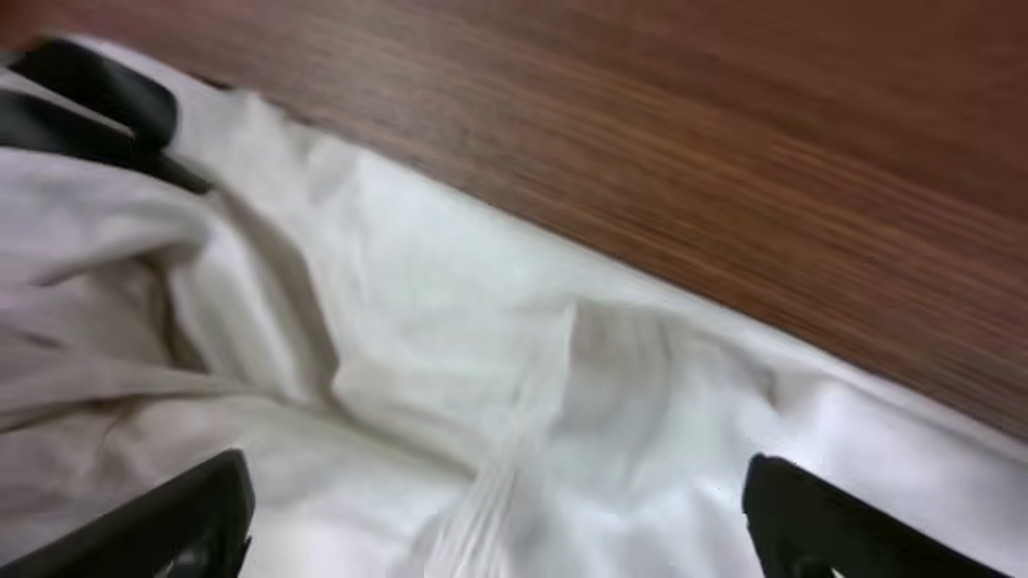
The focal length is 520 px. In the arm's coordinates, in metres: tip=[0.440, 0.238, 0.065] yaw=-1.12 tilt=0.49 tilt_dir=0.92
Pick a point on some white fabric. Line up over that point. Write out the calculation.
White fabric: at (484, 370)
Spot straight below the gripper: (561, 399)
Offset right in the picture ≈ -0.025 m
Offset up in the picture ≈ 0.009 m
Picture right, in the arm's axes = (cos(yaw), sin(yaw)) = (cos(-1.12), sin(-1.12)) = (0.436, -0.900)
Picture up, in the arm's axes = (-sin(yaw), cos(yaw)) = (0.900, 0.436)
Move = offset right * picture right + offset up * picture up = -0.025 * (0.436, -0.900) + 0.009 * (0.900, 0.436) = (-0.003, 0.026) m
New position = tip + move = (0.440, 0.238) + (-0.003, 0.026) = (0.437, 0.264) m
Length of the move = sqrt((-0.003)^2 + 0.026^2) = 0.026 m
Lined up before the move (within 0.02 m)? 0.026 >= 0.02, so no
